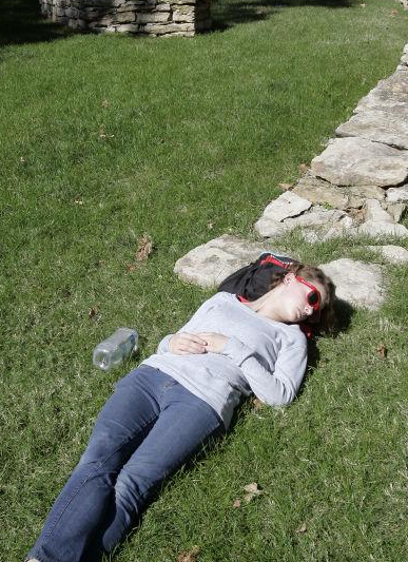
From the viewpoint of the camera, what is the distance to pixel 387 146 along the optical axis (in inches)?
215

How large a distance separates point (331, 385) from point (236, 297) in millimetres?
615

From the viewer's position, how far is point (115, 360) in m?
3.50

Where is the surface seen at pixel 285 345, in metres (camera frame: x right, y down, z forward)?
(0.37, 0.29, 3.26)

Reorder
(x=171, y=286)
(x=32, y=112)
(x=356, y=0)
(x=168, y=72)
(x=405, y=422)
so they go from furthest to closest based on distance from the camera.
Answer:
(x=356, y=0) > (x=168, y=72) > (x=32, y=112) > (x=171, y=286) > (x=405, y=422)

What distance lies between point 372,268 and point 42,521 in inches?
93.4

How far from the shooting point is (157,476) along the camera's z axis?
2685 mm

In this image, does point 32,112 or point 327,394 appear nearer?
point 327,394

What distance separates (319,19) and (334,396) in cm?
936

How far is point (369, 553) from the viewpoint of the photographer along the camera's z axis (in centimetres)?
245

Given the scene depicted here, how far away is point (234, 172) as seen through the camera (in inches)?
219

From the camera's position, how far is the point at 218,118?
21.7ft

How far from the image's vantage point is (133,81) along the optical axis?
7.67 metres

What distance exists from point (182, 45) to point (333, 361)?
274 inches

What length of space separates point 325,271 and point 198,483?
176 centimetres

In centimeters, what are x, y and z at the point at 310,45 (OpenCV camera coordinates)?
(143, -316, 939)

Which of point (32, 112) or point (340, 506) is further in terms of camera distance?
point (32, 112)

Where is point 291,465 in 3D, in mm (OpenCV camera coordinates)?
(347, 731, 2828)

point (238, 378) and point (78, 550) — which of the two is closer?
point (78, 550)

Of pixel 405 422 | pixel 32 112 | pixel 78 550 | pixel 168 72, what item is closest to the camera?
pixel 78 550

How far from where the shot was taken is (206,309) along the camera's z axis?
3.39 meters

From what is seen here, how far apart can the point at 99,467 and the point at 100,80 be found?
5.92 m

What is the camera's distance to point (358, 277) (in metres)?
4.02
